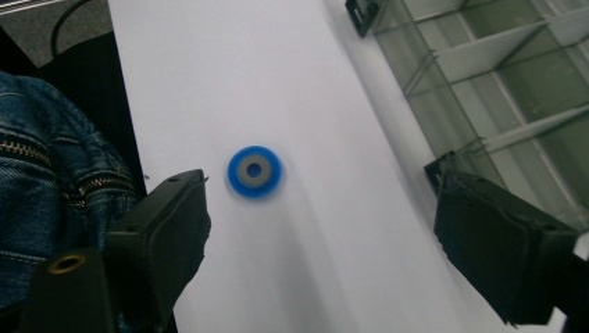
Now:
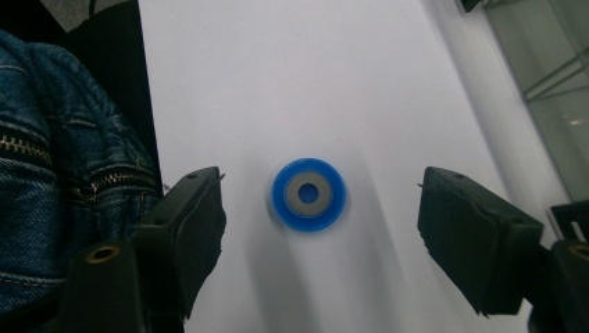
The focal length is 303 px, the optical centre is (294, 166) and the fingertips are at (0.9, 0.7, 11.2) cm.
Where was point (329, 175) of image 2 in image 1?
[269, 156]
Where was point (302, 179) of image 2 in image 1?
[249, 160]
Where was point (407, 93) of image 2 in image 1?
[324, 96]
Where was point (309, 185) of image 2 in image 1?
[254, 164]
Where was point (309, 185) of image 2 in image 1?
[255, 165]
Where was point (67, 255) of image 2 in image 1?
[64, 243]
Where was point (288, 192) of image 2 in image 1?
[239, 170]
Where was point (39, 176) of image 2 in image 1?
[44, 175]
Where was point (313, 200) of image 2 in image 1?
[257, 175]
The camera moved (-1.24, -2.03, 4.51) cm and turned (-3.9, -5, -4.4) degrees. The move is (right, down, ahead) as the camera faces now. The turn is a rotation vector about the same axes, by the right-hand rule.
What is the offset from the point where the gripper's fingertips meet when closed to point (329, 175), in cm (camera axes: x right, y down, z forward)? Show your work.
Match in image 1: (269, 156)
Lens distortion: small
Corrected for the turn = (269, 156) rotated by (3.9, 5, 4.4) degrees = (297, 134)
Parallax in y = 134 - 175 = -41 px
Pixels from centre = 134 - 166 = -32 px
Depth = (focal length · move down - pixels from centre · move ahead) / parallax = (303 · (-2.03) - (-32) · 4.51) / (-41) = (-615.09 - (-144.32)) / (-41) = -470.77 / (-41) = 11.5 cm
Right of the camera = (x - centre x) · depth / focal length = (329 - 294) · 11.5 / 303 = 1.3 cm
Down from the camera = (y - centre y) · depth / focal length = (175 - 166) · 11.5 / 303 = 0.3 cm
From the fingertips = (right, down, depth) - fingertips = (1.3, 0.3, 11.5) - (0.9, 0.7, 11.2) = (0.4, -0.4, 0.3) cm
Would the fingertips close on that exact spot? yes
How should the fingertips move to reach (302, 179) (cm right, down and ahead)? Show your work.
Match in image 1: (249, 160)
Lens distortion: small
Corrected for the turn = (249, 160) rotated by (3.9, 5, 4.4) degrees = (277, 137)
Parallax in y = 137 - 179 = -42 px
Pixels from centre = 137 - 166 = -29 px
Depth = (focal length · move down - pixels from centre · move ahead) / parallax = (303 · (-2.03) - (-29) · 4.51) / (-42) = (-615.09 - (-130.79)) / (-42) = -484.3 / (-42) = 11.5 cm
Right of the camera = (x - centre x) · depth / focal length = (302 - 294) · 11.5 / 303 = 0.3 cm
Down from the camera = (y - centre y) · depth / focal length = (179 - 166) · 11.5 / 303 = 0.5 cm
From the fingertips = (right, down, depth) - fingertips = (0.3, 0.5, 11.5) - (0.9, 0.7, 11.2) = (-0.6, -0.2, 0.3) cm
Would the fingertips close on that exact spot? yes
